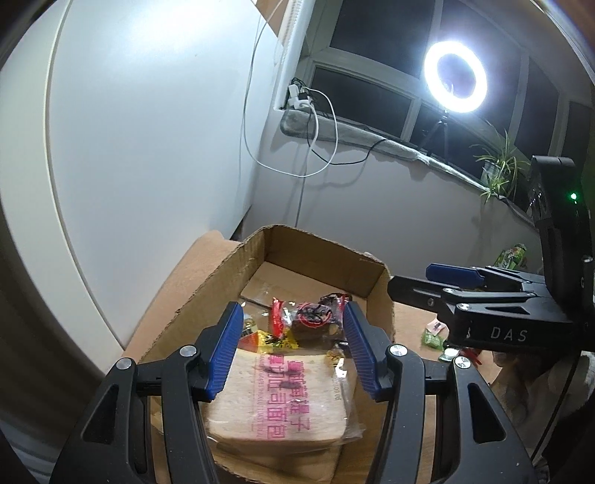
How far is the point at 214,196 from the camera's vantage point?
381mm

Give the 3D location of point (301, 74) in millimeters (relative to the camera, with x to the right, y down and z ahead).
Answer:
(47, -991, 1041)

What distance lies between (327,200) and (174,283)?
1.834 ft

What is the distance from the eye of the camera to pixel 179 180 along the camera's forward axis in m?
0.241

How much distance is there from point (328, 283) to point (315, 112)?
0.519m

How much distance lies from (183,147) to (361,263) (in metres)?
0.258

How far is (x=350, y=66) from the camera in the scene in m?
1.005

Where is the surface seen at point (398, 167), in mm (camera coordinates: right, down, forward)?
(328, -247, 628)

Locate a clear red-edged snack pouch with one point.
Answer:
[311, 318]

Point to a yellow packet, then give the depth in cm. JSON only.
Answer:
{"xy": [270, 341], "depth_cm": 20.6}

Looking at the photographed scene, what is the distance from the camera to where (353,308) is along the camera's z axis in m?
0.109

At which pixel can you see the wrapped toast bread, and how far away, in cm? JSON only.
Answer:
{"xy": [283, 402], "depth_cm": 13.3}

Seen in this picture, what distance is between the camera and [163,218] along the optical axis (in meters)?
0.229

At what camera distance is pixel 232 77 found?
0.270 m

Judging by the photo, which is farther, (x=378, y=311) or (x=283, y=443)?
(x=378, y=311)

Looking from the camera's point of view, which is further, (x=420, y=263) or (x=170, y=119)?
(x=420, y=263)

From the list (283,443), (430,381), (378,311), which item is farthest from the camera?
(378,311)

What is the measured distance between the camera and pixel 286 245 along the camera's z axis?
0.301 metres

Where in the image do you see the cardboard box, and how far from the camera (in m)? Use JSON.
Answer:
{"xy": [324, 248], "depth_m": 0.288}

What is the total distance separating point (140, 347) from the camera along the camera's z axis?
0.175 metres

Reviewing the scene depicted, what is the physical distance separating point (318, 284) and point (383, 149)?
51.1cm
